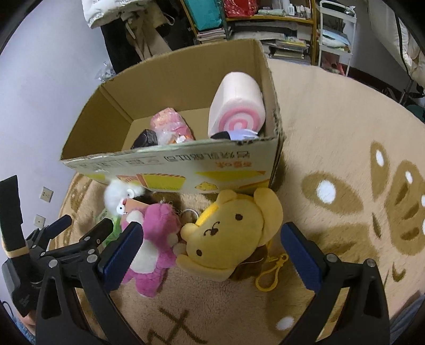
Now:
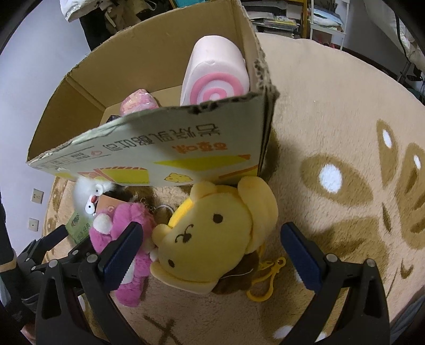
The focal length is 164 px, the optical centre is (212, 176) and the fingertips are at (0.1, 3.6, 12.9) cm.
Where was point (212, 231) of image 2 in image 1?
[234, 226]
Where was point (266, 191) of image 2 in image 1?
[275, 199]
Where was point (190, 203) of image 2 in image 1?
[216, 206]
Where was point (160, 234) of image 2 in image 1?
[189, 230]
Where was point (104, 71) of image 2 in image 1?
[137, 87]
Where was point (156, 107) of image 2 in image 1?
[187, 127]
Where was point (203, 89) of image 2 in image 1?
[230, 119]
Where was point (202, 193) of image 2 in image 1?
[226, 199]
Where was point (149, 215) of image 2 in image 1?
[176, 215]
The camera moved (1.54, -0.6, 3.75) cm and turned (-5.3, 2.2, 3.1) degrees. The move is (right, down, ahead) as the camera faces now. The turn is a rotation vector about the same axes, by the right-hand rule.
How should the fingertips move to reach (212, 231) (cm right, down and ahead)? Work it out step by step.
Match in image 1: (234, 226)
Lens distortion: small
Without the rotation = (234, 226) rotated by (5.3, -2.2, -3.1) degrees = (229, 209)
Parallax in y = 209 - 231 = -22 px
Pixels from centre = 209 - 176 = 33 px
Depth = (focal length × move down - pixels from centre × move ahead) / parallax = (164 × (-0.6) - 33 × 3.75) / (-22) = (-98.4 - 123.75) / (-22) = -222.15 / (-22) = 10.1 cm
Right of the camera ≈ 0.1 cm
Down from the camera ≈ 3.5 cm
Offset = (right, down, depth) - fingertips = (0.1, 3.5, 10.1) - (0.1, 3.6, 12.9) = (0.0, -0.1, -2.8) cm
Between the fingers? maybe
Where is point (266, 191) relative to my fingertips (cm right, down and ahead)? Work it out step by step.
Match in image 1: (275, 199)
Lens distortion: small
Without the rotation = (275, 199) rotated by (5.3, -2.2, -3.1) degrees = (268, 180)
Parallax in y = 180 - 191 = -11 px
Pixels from centre = 180 - 176 = 4 px
Depth = (focal length × move down - pixels from centre × move ahead) / parallax = (164 × (-0.6) - 4 × 3.75) / (-11) = (-98.4 - 15) / (-11) = -113.4 / (-11) = 10.3 cm
Right of the camera = (x - centre x) × depth / focal length = (266 - 212) × 10.3 / 164 = 3.4 cm
Down from the camera = (y - centre y) × depth / focal length = (191 - 176) × 10.3 / 164 = 0.9 cm
Offset = (right, down, depth) - fingertips = (3.4, 0.9, 10.3) - (0.1, 3.6, 12.9) = (3.3, -2.7, -2.6) cm
Between the fingers? no
